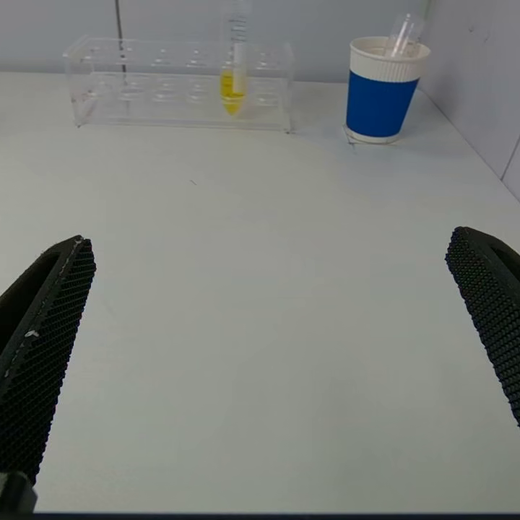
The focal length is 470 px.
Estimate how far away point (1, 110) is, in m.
0.542
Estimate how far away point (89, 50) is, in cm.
61.0
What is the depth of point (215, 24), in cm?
62.5
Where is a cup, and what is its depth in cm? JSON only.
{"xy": [383, 74], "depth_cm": 44.9}
